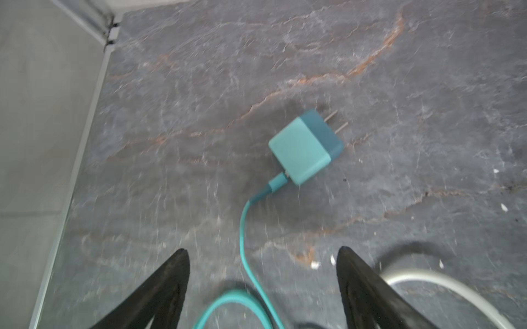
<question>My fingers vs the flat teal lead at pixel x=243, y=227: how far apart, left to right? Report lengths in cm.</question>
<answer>My estimate is 1.7 cm left.</answer>
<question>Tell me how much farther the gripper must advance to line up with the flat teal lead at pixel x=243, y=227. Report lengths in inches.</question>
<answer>Approximately 2.2 in.</answer>
